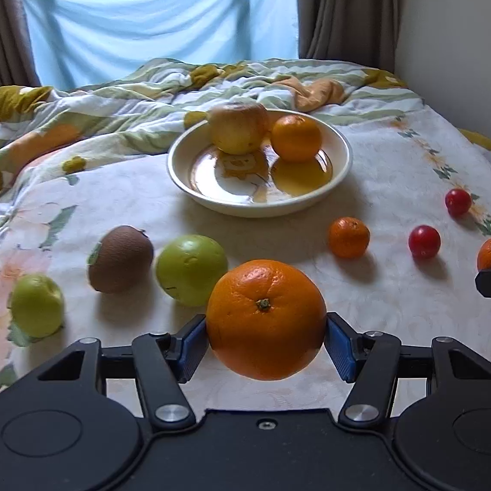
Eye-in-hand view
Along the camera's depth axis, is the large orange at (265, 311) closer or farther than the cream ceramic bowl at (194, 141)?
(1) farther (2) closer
2
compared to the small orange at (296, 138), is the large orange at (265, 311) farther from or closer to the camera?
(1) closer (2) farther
1
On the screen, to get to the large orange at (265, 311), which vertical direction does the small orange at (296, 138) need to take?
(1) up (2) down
2
